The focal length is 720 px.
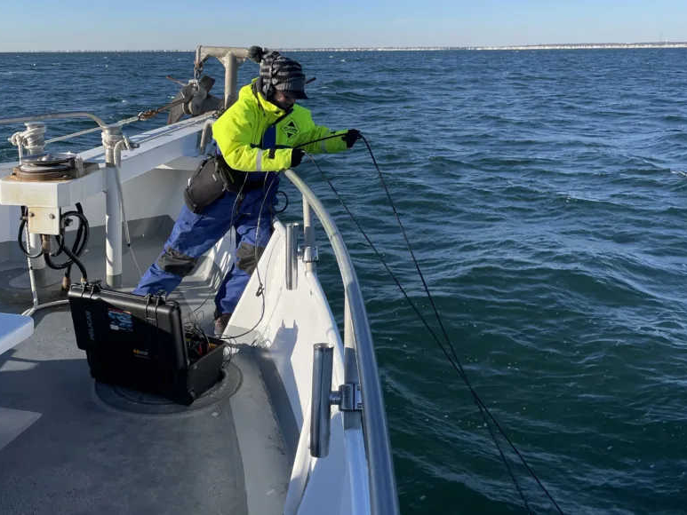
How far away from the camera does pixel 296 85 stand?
3424mm

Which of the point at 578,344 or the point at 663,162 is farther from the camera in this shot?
the point at 663,162

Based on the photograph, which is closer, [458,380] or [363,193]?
[458,380]

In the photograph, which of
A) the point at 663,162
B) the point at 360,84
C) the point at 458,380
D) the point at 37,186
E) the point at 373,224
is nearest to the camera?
the point at 37,186

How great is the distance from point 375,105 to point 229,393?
21121 mm

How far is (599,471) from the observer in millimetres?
4399

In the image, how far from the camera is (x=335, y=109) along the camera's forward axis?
2192 centimetres

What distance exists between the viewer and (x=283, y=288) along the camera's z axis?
11.2 ft

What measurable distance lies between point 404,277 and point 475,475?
3.22 metres

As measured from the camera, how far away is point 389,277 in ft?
24.3

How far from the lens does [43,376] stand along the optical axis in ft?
10.5

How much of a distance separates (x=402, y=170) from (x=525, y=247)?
4.54m

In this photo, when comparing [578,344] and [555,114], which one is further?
[555,114]

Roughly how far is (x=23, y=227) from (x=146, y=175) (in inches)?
54.8

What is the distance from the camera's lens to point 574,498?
416 centimetres

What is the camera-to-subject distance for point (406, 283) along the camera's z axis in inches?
283

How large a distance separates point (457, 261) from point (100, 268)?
4229mm

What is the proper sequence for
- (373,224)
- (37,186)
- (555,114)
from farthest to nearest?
(555,114)
(373,224)
(37,186)

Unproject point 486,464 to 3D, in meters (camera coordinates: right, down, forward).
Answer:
(0.88, 1.27, 4.44)

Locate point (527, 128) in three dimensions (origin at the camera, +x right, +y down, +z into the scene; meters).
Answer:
(4.56, -3.21, 17.97)

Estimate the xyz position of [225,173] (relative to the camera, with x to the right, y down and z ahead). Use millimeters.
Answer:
(-581, -413, 3558)

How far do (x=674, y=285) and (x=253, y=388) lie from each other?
5.61m

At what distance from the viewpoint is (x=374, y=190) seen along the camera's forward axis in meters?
10.9
